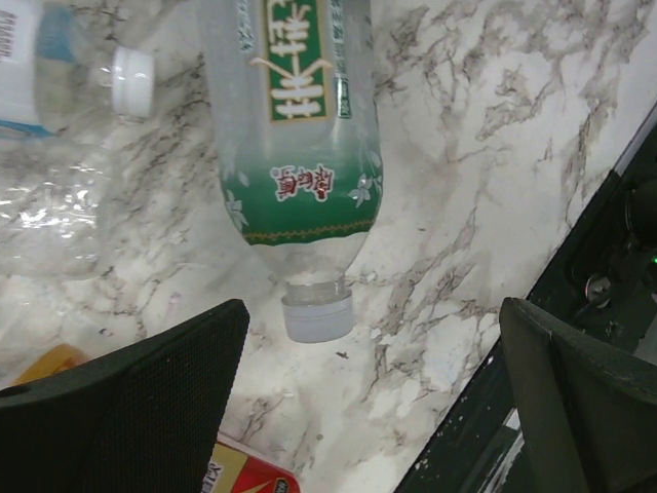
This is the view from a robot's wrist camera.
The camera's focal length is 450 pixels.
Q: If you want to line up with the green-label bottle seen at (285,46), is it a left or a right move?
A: Left
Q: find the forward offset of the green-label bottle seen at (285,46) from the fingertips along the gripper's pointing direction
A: 2.7 in
